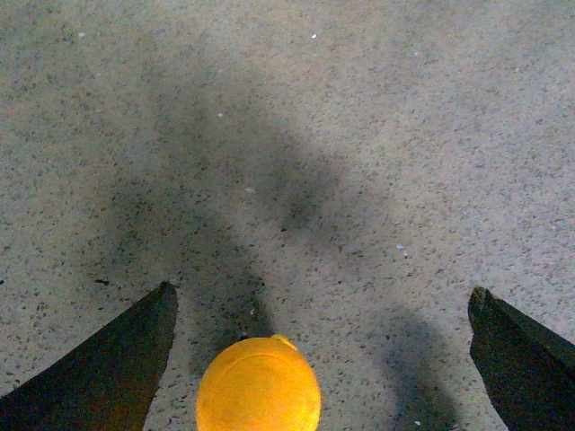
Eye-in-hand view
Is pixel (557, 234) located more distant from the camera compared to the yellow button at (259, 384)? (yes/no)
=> yes
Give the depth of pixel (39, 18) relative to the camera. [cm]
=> Around 24.0 cm.
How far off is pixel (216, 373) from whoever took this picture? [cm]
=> Its depth is about 10.3 cm.
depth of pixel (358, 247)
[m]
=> 0.209 m.
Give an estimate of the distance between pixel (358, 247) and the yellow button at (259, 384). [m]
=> I get 0.124 m.
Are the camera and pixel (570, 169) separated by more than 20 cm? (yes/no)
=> yes
